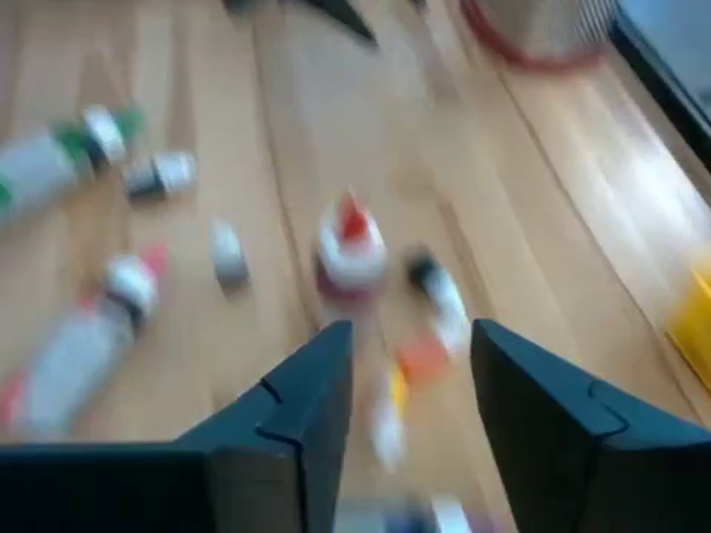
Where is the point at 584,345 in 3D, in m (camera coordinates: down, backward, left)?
(0.049, -0.294, -0.143)

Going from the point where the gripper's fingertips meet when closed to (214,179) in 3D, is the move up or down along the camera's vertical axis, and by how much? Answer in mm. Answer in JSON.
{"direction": "up", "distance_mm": 79}

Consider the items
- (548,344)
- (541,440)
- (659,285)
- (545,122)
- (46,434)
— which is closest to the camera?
(541,440)

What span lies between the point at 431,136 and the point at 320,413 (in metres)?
0.344

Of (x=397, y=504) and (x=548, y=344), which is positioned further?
(x=548, y=344)

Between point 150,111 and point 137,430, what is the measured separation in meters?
0.241

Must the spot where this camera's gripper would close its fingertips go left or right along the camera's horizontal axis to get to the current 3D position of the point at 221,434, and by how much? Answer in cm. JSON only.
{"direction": "left", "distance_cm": 3.2}

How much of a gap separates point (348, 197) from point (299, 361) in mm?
269

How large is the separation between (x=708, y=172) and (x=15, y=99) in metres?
0.554

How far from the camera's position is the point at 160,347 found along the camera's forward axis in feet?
0.912

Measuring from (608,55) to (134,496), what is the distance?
543 mm

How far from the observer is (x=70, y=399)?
236 mm

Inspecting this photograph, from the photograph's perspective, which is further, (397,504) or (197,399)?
(197,399)

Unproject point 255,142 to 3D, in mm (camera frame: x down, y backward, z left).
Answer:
(-93, -365, 75)

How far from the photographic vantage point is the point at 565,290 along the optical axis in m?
0.314

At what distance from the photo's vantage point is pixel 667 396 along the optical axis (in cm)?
28.0

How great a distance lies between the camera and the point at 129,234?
1.035 feet

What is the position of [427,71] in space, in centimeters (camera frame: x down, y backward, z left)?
(-17.3, -42.4, -6.4)

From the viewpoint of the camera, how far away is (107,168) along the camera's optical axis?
34.3 centimetres

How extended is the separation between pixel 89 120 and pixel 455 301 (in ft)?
0.882

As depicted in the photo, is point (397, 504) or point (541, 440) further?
point (397, 504)

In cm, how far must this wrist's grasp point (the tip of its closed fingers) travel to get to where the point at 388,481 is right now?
16.7

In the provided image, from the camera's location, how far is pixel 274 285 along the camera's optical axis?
0.996 ft

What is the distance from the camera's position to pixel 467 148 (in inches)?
14.84

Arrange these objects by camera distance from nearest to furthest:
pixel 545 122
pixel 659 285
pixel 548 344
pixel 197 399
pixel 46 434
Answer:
pixel 46 434, pixel 197 399, pixel 548 344, pixel 659 285, pixel 545 122

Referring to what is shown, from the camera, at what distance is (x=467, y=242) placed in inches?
13.01

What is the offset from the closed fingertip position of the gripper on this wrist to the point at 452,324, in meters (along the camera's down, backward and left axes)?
(0.017, -0.172, -0.042)
